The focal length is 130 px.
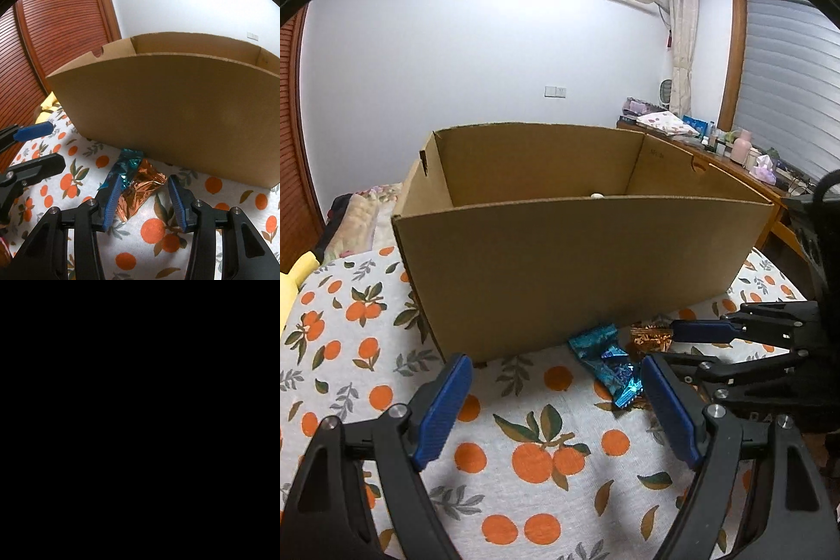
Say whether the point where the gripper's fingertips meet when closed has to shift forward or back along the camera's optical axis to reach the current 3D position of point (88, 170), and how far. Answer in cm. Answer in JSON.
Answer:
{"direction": "forward", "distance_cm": 4.1}

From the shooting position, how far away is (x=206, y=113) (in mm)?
76

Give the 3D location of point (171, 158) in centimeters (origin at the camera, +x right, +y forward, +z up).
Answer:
(3.4, 13.8, -1.9)

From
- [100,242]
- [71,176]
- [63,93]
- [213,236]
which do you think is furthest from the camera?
[71,176]

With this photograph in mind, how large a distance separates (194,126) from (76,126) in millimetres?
180

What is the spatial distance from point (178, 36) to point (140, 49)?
101mm

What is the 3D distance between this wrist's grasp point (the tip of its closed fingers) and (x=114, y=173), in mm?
35

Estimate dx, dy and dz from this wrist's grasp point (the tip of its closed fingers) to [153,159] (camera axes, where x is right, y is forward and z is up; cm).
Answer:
(1.1, 3.2, 1.5)

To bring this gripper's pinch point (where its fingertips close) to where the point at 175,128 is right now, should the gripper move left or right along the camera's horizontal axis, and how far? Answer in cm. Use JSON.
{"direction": "right", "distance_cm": 2.2}

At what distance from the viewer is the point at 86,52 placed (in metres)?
0.754

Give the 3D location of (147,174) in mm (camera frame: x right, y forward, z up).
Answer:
(7, 130, -35)

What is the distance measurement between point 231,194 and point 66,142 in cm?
26.6

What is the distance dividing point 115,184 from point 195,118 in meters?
0.079

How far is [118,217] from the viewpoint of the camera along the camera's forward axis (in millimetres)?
121

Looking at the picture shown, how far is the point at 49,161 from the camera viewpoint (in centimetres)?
8.4

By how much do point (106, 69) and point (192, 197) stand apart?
0.356 ft

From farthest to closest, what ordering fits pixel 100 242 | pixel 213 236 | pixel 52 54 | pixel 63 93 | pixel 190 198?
pixel 52 54 → pixel 63 93 → pixel 100 242 → pixel 190 198 → pixel 213 236

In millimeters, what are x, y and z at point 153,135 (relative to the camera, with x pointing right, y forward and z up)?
(13, 121, 4)

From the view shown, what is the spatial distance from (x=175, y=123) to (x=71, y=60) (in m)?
0.916

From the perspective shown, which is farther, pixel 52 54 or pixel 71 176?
pixel 52 54

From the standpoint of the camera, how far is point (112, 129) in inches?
5.76

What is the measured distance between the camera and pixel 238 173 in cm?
10.4

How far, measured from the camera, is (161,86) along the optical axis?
76 millimetres

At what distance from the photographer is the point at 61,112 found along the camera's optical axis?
1.025 ft

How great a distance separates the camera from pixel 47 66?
54.3cm

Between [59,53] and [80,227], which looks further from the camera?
[59,53]

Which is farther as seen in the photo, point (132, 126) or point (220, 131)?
point (132, 126)
